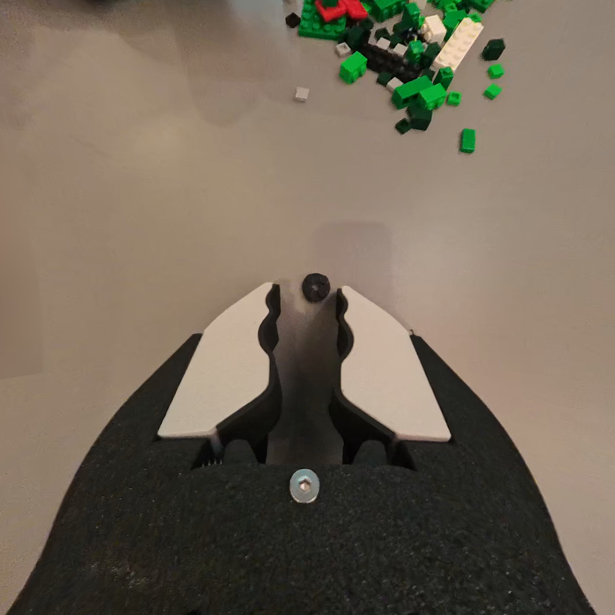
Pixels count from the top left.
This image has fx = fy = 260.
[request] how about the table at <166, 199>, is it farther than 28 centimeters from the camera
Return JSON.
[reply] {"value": false}
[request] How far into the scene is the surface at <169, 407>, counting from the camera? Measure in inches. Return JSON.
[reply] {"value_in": 2.6}
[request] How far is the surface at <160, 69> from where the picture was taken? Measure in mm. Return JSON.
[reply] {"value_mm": 177}
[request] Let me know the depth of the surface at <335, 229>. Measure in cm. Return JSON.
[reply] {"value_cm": 15.7}
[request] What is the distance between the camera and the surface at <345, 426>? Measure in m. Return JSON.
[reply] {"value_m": 0.073}
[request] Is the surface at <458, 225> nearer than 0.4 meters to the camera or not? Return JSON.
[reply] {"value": true}
